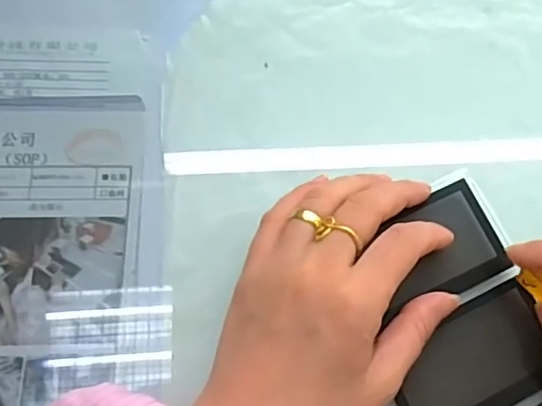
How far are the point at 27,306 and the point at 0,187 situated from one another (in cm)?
6.5

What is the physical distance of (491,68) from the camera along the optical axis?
31.6 centimetres

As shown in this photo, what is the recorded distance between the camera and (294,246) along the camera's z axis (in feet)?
0.812

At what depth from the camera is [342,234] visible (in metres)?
0.243

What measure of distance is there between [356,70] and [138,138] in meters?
0.125

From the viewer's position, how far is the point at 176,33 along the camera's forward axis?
0.335 meters

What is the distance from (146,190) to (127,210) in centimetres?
1.4

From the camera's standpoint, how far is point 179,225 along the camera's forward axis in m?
0.304

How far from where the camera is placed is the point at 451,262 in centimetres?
28.0

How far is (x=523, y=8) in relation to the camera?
1.054 feet

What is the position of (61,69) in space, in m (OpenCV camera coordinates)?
(-0.113, -0.073, 0.335)

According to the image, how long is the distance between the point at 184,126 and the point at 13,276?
0.370 feet

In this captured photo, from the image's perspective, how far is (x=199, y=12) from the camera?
0.338m

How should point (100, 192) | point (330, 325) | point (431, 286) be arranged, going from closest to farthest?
point (330, 325) → point (431, 286) → point (100, 192)

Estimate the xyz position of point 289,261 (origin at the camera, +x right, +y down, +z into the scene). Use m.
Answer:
(0.009, 0.025, 0.243)

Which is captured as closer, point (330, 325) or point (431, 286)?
point (330, 325)

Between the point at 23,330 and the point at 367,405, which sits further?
the point at 23,330

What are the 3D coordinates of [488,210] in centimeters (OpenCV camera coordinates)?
(11.3, 0.4, 28.5)

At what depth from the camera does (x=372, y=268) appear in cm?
23.0

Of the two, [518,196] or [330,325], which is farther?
[518,196]

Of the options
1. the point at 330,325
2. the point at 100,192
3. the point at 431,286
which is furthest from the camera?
the point at 100,192

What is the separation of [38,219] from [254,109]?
12.4cm

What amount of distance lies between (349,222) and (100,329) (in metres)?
0.132
